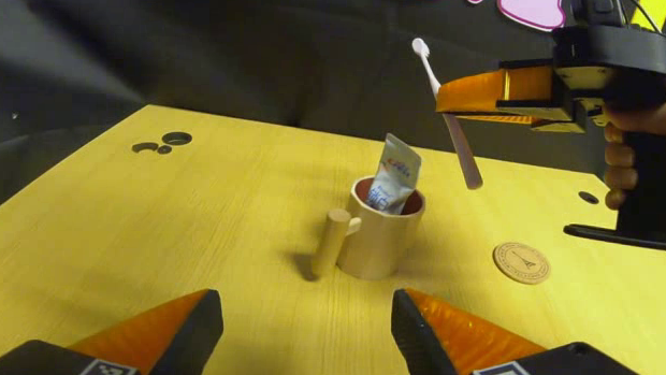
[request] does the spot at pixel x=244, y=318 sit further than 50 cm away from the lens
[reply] no
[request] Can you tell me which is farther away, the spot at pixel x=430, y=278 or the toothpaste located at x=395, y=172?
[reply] the spot at pixel x=430, y=278
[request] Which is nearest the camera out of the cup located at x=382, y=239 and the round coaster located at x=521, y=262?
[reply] the cup
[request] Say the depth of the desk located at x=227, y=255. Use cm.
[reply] 35.5 cm
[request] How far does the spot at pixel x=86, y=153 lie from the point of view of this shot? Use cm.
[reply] 45.6 cm
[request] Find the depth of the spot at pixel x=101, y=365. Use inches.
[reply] 2.7 in
